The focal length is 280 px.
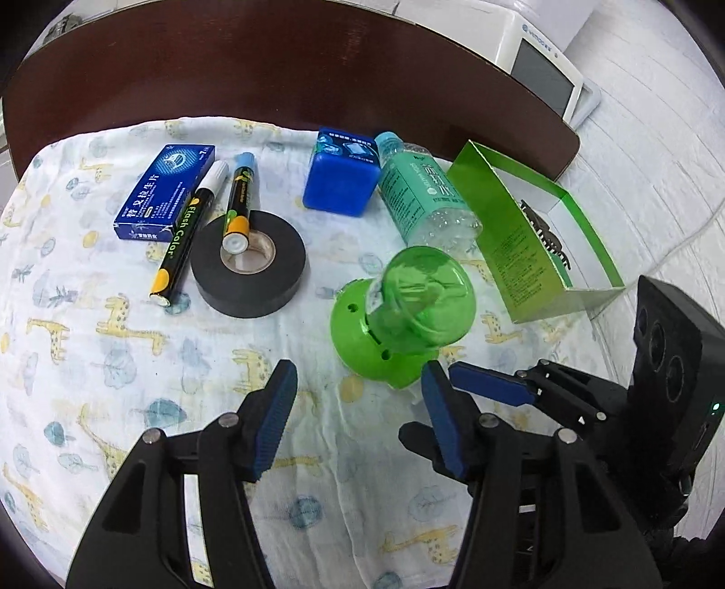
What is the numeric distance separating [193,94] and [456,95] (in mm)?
274

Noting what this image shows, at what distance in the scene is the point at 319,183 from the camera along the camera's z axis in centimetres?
19.8

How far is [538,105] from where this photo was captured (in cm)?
24.7

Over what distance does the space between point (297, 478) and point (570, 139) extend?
536 mm

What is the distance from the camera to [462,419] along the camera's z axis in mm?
78

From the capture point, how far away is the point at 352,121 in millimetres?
252

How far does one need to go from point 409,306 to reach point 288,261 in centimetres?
8.8

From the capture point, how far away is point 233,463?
58 mm

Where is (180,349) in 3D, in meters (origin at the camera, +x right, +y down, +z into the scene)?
(-0.106, 0.031, 0.133)

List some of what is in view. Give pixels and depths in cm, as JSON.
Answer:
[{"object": "white-capped marker", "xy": [190, 236], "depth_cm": 15.7}, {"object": "open green carton", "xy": [520, 239], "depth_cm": 22.6}, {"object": "giraffe-print cloth", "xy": [135, 362], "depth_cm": 11.8}, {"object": "blue-capped marker", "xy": [239, 199], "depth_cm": 15.7}, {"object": "blue medicine box", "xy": [166, 190], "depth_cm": 16.1}, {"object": "black tape roll", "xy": [248, 267], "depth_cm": 15.5}]

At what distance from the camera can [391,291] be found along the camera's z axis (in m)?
0.116

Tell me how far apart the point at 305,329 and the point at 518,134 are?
0.371 m

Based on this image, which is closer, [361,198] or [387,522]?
[387,522]

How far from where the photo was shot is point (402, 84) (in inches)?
8.72

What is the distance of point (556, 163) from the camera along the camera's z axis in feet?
1.128

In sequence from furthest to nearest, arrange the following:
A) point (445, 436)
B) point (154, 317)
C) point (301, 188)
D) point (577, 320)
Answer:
point (577, 320) → point (301, 188) → point (154, 317) → point (445, 436)

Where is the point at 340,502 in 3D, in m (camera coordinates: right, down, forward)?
(-0.012, 0.112, 0.120)

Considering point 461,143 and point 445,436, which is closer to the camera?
point 445,436
